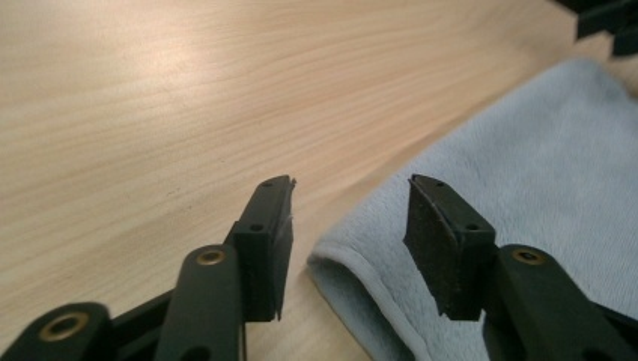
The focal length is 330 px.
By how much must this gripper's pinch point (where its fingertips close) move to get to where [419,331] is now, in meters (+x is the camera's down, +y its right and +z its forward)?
(0.048, 0.026, 0.005)

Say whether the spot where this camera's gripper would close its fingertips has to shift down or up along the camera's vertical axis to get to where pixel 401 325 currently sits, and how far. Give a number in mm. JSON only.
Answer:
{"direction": "down", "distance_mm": 42}

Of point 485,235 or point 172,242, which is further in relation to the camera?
point 172,242

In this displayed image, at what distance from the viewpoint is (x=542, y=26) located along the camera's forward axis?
0.426 m

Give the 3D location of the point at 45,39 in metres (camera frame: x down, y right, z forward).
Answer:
(-0.074, -0.144, 0.171)

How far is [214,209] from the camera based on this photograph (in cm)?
14.3

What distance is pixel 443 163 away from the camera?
0.187 m

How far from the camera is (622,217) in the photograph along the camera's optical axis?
0.715ft

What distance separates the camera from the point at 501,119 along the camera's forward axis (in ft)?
0.742

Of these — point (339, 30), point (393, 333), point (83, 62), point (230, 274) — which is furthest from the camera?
point (339, 30)

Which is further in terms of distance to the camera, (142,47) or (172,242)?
(142,47)

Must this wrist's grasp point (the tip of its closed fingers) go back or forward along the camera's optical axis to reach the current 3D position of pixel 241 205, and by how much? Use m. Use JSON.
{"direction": "forward", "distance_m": 0.036}

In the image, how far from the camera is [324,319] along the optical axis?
0.130 meters

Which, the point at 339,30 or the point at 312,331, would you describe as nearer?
the point at 312,331

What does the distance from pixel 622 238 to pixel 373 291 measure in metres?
0.200

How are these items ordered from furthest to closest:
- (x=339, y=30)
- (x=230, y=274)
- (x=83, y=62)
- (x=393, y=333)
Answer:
(x=339, y=30)
(x=83, y=62)
(x=393, y=333)
(x=230, y=274)

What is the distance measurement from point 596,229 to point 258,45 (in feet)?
0.822

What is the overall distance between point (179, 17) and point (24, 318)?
18.9 centimetres

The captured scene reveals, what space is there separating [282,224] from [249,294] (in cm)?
1.9

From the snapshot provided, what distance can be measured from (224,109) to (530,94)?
9.24 inches

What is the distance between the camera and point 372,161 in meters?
0.189

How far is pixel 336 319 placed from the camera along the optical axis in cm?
13.2

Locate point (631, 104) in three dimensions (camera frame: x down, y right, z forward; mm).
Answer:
(-73, 302, 312)

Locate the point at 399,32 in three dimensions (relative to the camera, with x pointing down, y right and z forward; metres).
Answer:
(-0.135, 0.075, 0.296)

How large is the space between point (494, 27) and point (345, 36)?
0.728 ft

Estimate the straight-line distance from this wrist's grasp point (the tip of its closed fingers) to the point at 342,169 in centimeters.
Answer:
6.8

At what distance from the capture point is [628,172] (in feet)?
0.818
